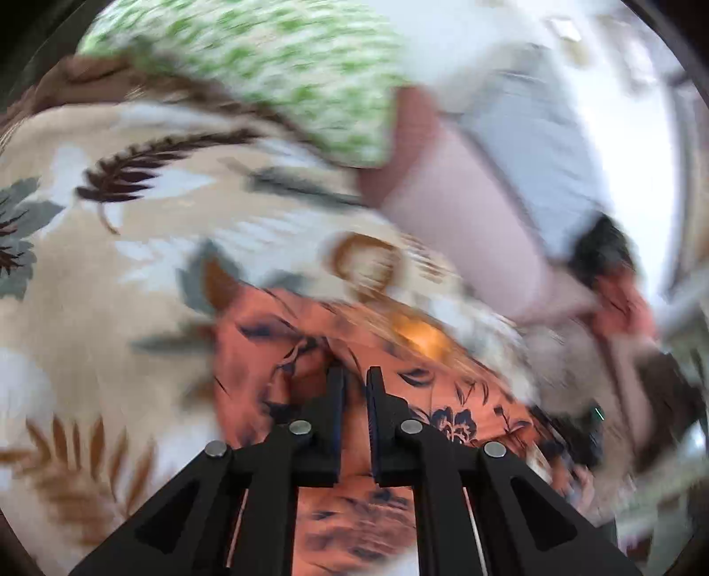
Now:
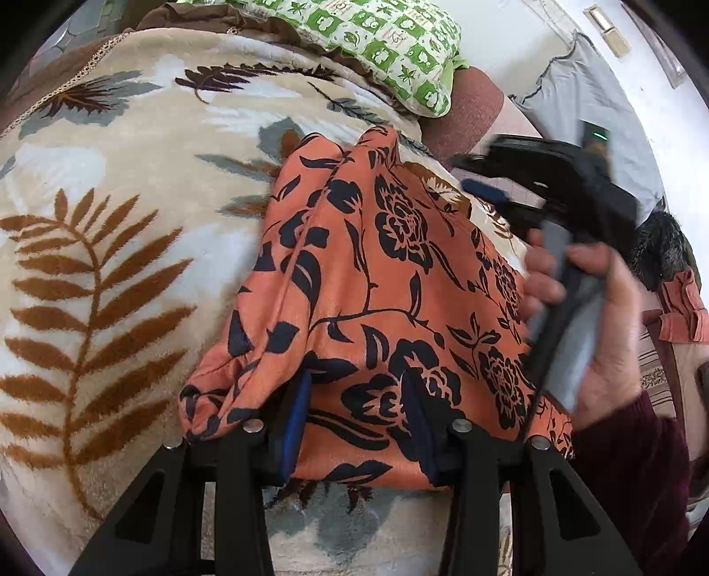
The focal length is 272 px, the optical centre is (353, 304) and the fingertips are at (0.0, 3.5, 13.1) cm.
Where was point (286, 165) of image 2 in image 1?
[223, 334]
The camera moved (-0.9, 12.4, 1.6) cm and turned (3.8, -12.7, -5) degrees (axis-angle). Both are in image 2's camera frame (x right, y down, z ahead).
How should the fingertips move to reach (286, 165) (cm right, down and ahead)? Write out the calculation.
In image 1: (223, 334)
Lens distortion: too large to triangulate
Depth by eye ~ 15.8 cm
Right of the camera ~ -4.3 cm
Down from the camera ~ -9.1 cm
From the fingertips = (right, down, depth) - fingertips = (-4.3, -9.1, 15.8) - (0.0, 3.5, 13.1) = (-4.3, -12.6, 2.7) cm
Between the fingers? no
